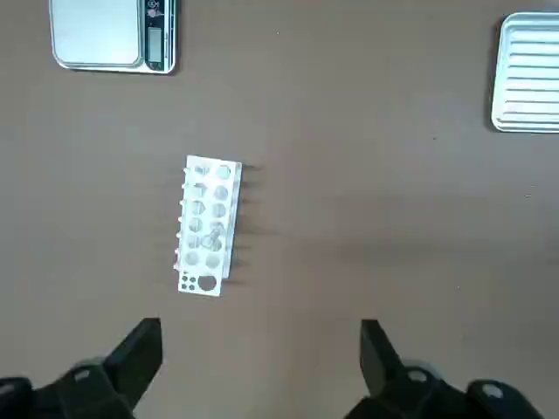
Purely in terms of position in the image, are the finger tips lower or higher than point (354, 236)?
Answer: The finger tips are lower in the image.
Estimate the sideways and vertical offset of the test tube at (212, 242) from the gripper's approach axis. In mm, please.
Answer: Go 108 mm to the left and 44 mm down.
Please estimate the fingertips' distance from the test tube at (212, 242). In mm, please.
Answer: 402 mm in a straight line.
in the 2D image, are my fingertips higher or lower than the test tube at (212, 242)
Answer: In the 2D image, the fingertips appear lower than the test tube at (212, 242).
